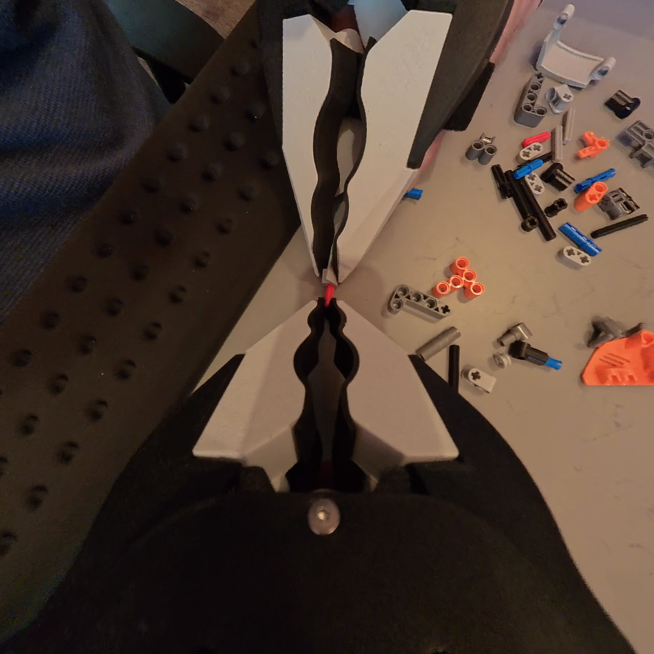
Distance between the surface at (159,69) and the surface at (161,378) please about 49.6 centimetres
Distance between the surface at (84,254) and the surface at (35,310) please about 3.6 centimetres
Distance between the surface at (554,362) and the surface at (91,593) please about 18.4 centimetres
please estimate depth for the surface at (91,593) about 4.3 centimetres
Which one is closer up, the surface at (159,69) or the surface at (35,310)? the surface at (35,310)
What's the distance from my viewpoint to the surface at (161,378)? about 13.2 centimetres
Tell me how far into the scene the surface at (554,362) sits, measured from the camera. about 14.1 centimetres
